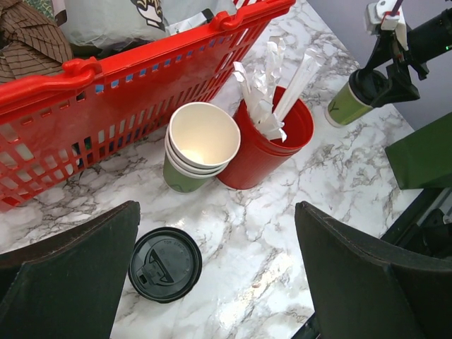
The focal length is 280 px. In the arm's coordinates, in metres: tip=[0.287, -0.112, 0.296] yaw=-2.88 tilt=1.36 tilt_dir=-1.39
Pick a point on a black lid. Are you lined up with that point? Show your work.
Black lid: at (165, 268)
Where the gripper would land if it went straight down: (158, 269)
Offset right in the picture ~ 0.009 m
Offset up in the picture ~ 0.003 m
Picture right, in the arm's axes = (cos(yaw), sin(yaw)) = (cos(-2.88), sin(-2.88)) = (-0.966, -0.259)
Picture up, in the arm's axes = (-sin(yaw), cos(yaw)) = (0.259, -0.966)
Move = offset right * picture right + offset up * picture up = 0.009 * (-0.966, -0.259) + 0.003 * (0.259, -0.966) = (-0.008, -0.005) m
Goal = tip + move = (0.287, -0.112) + (-0.008, -0.005) = (0.279, -0.117) m
Length of the move = sqrt((-0.008)**2 + (-0.005)**2) = 0.009 m
Lined up (within 0.02 m)? 0.009 < 0.02, so yes
